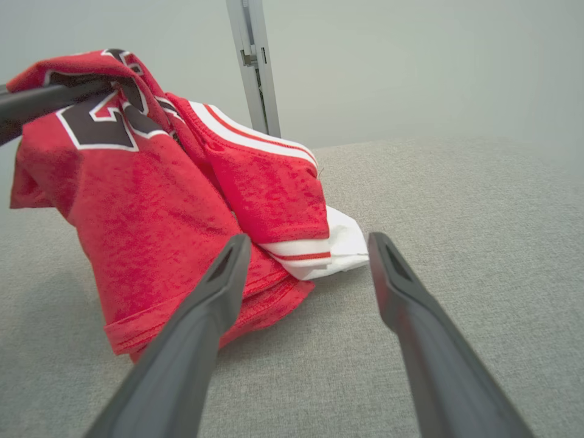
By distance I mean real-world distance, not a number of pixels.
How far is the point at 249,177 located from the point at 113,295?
0.360ft

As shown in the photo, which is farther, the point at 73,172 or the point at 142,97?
the point at 142,97

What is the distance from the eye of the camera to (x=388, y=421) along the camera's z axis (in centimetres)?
17.5

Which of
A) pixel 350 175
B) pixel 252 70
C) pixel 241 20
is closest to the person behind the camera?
pixel 350 175

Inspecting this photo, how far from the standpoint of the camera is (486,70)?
729mm

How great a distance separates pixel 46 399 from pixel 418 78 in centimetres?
87.5

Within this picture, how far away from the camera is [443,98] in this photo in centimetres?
77.0

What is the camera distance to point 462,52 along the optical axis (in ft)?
2.322

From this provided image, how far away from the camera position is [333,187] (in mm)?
373

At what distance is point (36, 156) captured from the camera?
0.163 meters

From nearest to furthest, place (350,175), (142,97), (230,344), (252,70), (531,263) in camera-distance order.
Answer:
1. (142,97)
2. (230,344)
3. (531,263)
4. (350,175)
5. (252,70)

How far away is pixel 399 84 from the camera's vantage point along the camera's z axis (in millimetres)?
755

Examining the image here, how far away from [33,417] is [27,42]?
0.881m

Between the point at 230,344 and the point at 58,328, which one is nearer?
the point at 230,344

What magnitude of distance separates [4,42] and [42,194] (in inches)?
33.44

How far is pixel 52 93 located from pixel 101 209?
7.8cm

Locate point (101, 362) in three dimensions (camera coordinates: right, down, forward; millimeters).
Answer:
(-139, 105, 218)

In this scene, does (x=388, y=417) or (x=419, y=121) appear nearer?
(x=388, y=417)

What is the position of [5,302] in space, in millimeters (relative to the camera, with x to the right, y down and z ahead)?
(-270, 78, 276)

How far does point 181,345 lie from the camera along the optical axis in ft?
0.218

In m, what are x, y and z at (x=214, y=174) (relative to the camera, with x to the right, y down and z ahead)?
(-0.055, -0.031, 0.216)

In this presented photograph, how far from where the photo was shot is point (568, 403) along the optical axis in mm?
166

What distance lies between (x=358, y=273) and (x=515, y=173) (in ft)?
0.895
